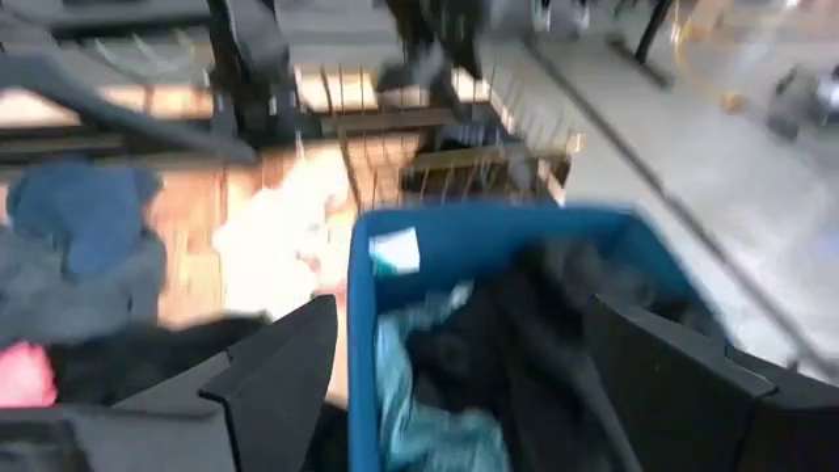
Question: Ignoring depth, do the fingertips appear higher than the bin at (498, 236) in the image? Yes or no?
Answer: No

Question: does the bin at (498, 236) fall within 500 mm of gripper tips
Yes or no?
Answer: Yes

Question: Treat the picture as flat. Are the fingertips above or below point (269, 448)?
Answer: Above

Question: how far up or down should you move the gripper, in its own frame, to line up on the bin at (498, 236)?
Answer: Down: 91 mm

